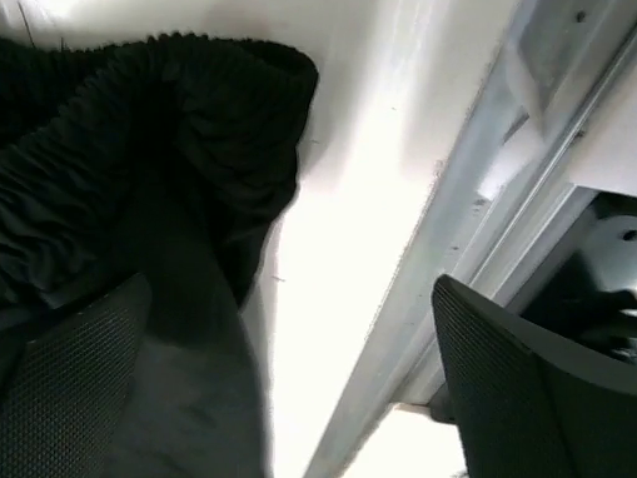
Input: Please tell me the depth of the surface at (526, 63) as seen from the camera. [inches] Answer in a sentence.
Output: From the lens, the surface at (526, 63) is about 5.5 in away.
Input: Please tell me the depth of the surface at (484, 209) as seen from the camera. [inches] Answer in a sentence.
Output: From the lens, the surface at (484, 209) is about 7.3 in away.
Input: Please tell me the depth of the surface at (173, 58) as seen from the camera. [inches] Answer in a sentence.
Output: From the lens, the surface at (173, 58) is about 5.2 in away.
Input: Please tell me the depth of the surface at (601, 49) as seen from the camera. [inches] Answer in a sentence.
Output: From the lens, the surface at (601, 49) is about 5.3 in away.
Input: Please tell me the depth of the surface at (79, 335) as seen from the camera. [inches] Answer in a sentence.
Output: From the lens, the surface at (79, 335) is about 4.2 in away.
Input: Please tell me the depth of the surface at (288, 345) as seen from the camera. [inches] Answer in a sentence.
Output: From the lens, the surface at (288, 345) is about 10.8 in away.
